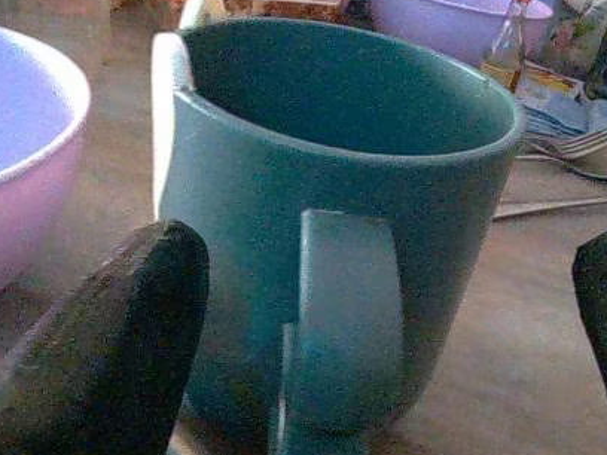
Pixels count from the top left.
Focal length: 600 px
In this picture, how far from the camera is point (377, 46)?
Options: 27 inches | 13 inches | 7 inches | 54 inches
-> 7 inches
In this picture, how far from the camera is point (476, 18)?
Options: 73 inches | 33 inches | 161 inches | 15 inches
-> 15 inches
In this picture, how far from the camera is point (174, 49)?
Options: 5 inches | 10 inches | 20 inches
-> 5 inches
In this picture, how far from the camera is point (21, 194)?
Options: 8 inches | 5 inches | 4 inches
-> 5 inches
In this picture, how far from the camera is point (351, 302)?
Options: 2 inches | 3 inches | 1 inch
-> 3 inches
